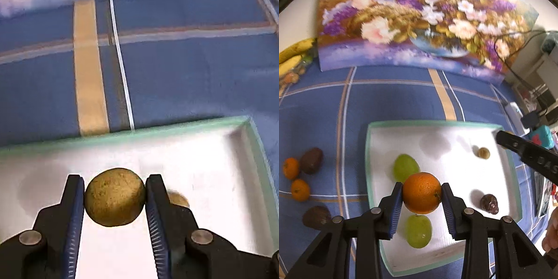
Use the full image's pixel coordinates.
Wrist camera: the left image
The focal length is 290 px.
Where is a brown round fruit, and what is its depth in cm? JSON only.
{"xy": [115, 196], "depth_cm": 10.9}
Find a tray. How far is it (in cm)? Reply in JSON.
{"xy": [207, 158], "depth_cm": 23.8}
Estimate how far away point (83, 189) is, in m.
0.116
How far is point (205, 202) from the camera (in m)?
0.221
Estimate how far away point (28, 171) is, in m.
0.249
